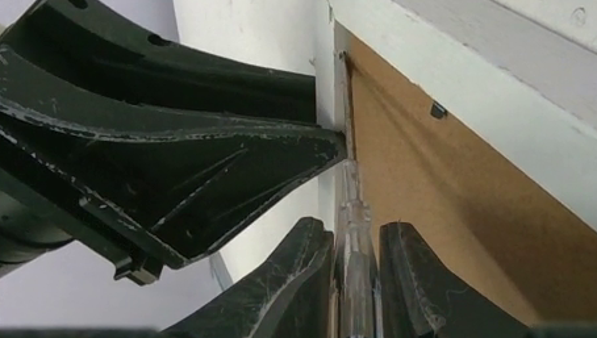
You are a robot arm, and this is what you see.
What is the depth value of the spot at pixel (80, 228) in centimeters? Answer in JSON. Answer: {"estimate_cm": 21.9}
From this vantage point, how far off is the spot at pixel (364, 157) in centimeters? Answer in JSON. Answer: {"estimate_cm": 20.7}
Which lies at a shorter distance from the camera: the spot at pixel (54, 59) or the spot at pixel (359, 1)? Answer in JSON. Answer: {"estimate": "spot at pixel (359, 1)"}
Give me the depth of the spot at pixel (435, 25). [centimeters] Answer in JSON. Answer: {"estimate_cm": 13.3}
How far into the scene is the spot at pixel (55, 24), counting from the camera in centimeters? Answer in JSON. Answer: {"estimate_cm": 21.9}
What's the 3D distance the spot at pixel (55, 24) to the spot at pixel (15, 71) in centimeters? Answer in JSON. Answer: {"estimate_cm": 3.5}
